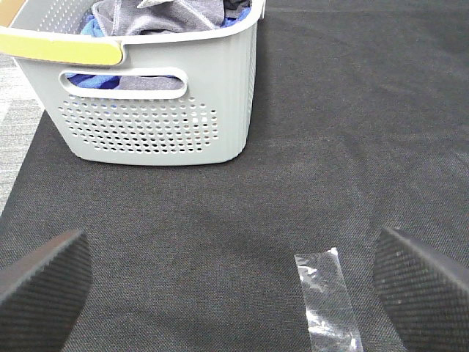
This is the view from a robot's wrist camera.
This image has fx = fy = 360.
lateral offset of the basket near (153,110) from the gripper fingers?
Close to 3.0 inches left.
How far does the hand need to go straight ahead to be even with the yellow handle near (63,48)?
Roughly 8.7 inches ahead of the tips.
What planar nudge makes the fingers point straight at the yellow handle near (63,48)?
Jog 5.5 inches left and 2.0 inches up.
